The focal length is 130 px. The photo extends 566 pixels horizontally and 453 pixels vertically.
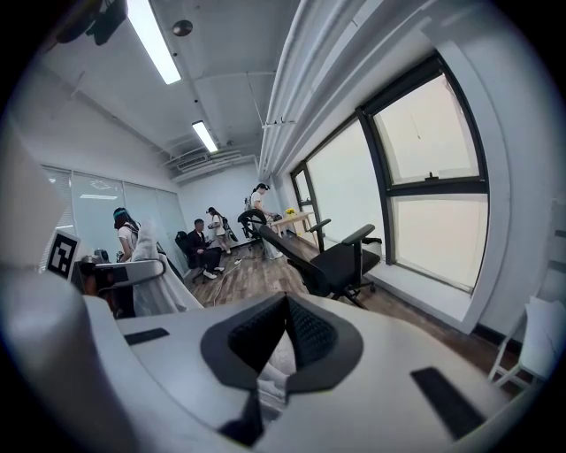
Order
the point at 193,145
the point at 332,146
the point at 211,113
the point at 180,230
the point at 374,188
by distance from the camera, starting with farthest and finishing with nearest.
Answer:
the point at 180,230, the point at 193,145, the point at 211,113, the point at 332,146, the point at 374,188

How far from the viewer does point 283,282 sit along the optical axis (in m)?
1.737

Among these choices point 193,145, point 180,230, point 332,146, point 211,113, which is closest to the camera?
point 332,146

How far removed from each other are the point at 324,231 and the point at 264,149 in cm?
200.7

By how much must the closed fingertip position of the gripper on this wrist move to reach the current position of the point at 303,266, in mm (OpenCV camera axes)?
(117, 192, 678)

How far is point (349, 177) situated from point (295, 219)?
1073mm

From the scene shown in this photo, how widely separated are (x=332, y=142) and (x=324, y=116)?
1.868ft

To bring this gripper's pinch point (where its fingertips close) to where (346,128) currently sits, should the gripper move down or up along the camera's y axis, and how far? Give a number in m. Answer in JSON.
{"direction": "up", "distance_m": 1.255}

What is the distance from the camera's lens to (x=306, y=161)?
2567mm

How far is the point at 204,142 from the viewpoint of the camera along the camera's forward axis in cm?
233.3

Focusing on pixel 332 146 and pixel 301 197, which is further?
pixel 301 197

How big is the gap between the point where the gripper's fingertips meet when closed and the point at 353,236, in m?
0.761

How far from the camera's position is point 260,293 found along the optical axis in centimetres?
161.6

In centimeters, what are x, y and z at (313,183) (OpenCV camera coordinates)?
(57.5, -88.6, 264.6)

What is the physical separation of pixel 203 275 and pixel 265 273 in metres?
1.596

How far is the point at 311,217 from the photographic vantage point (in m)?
3.135

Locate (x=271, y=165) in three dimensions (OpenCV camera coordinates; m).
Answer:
(-0.351, -1.476, 3.018)

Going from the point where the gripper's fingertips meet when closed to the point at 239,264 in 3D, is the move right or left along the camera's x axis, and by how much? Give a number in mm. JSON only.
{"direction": "left", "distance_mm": 1035}

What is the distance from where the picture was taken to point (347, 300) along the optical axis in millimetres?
1120

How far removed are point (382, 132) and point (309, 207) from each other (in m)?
2.351

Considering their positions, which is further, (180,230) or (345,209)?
(180,230)

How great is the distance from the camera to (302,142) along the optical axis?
5.973 ft

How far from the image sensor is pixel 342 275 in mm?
849

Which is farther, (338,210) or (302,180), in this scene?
(302,180)

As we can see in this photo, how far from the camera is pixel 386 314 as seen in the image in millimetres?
796

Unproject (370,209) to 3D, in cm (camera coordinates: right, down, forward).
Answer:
(104.0, -21.0, 145.6)

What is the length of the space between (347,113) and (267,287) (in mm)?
2297
